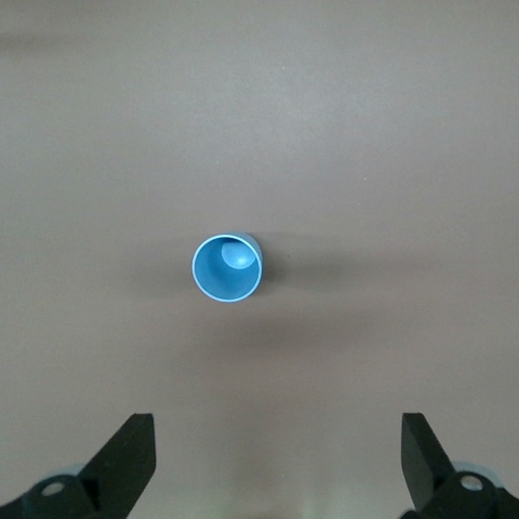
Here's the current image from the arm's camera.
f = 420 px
The blue cup, relative to the gripper: left side or right side?
Left, as far as I can tell.
How far should the end effector advance along its axis to be level with the blue cup?
Still 16.4 inches.
Up or down, in the image from the gripper's camera, to point the fingers at the blue cup?
In the picture, up.
